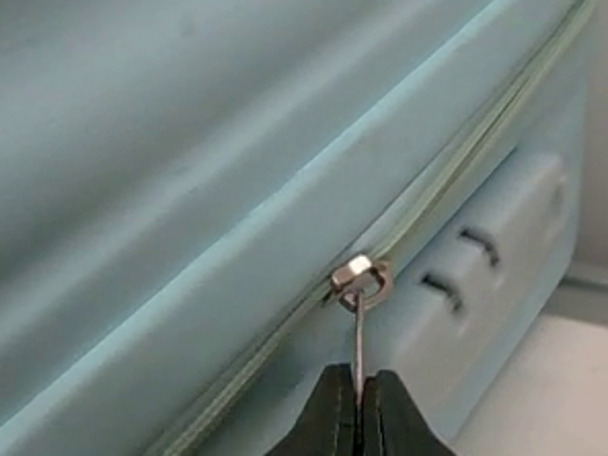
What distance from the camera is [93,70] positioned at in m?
0.098

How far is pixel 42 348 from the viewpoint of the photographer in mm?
94

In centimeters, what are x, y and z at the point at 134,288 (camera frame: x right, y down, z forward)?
(-2.1, 0.8, 10.4)

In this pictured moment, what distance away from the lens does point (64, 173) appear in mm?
95

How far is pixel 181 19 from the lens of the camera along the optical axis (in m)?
0.108

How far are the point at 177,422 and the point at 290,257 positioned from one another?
31 millimetres

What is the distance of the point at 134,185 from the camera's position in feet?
0.337

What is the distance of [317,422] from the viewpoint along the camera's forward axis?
4.60 inches

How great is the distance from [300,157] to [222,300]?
0.028 metres

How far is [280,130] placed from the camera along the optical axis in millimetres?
125

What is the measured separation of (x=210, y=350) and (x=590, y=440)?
0.181 metres

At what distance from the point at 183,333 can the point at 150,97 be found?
3.1cm

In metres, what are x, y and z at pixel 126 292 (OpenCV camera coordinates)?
(-0.022, 0.008, 0.103)

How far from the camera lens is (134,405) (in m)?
0.103

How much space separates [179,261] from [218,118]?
21mm

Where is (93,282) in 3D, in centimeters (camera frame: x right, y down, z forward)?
(-2.5, 0.6, 9.9)

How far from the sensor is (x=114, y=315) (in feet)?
0.335
